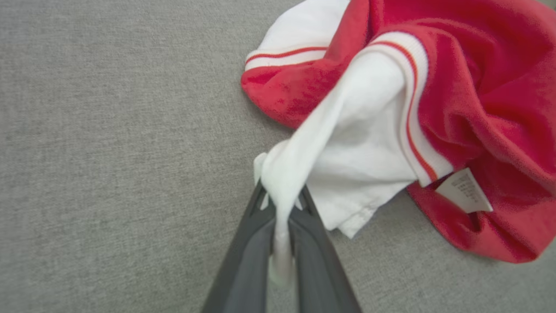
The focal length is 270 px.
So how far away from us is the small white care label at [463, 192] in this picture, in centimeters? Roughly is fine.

Maybe 15 centimeters.

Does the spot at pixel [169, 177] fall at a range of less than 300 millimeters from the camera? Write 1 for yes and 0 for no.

1

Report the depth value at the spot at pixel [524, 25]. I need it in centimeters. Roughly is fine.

That's 12 centimeters.

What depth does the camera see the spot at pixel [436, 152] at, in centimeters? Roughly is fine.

About 13 centimeters from the camera.

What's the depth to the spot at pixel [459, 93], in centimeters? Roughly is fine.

Its depth is about 11 centimeters.

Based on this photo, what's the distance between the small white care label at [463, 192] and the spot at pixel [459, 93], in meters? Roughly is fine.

Straight line: 0.07 meters.

